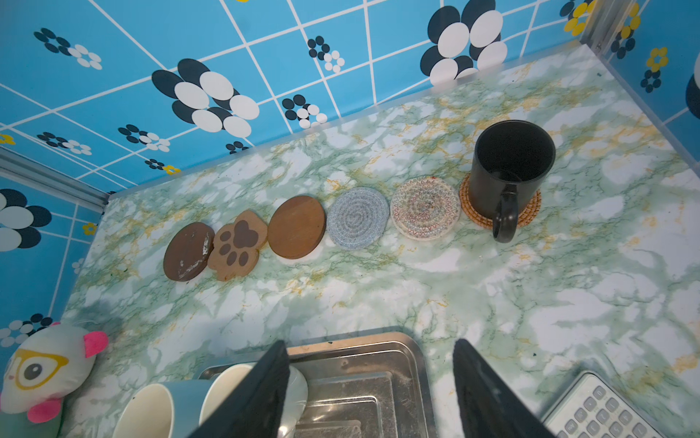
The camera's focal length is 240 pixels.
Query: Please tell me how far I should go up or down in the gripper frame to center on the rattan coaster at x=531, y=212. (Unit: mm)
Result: For the arm to point straight at the rattan coaster at x=531, y=212, its up/down shift in the end effector's frame is 60 millimeters down.
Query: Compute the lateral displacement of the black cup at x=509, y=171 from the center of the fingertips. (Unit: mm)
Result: Laterally, the black cup at x=509, y=171 lies away from the gripper tips by 204 millimeters right.
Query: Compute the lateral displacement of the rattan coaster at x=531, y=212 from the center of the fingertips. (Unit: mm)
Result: Laterally, the rattan coaster at x=531, y=212 lies away from the gripper tips by 227 millimeters right.
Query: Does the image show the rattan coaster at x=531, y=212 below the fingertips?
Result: No.
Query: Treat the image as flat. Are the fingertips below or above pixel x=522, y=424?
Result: The fingertips appear above pixel x=522, y=424 in the image.
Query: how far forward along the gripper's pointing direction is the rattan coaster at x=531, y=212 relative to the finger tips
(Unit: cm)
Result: Depth-wise, along the approach, the rattan coaster at x=531, y=212 lies in front of the fingers by 24.1 centimeters.
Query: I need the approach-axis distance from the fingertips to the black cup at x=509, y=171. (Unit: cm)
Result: To be level with the black cup at x=509, y=171, the gripper must still advance 27.6 centimeters.
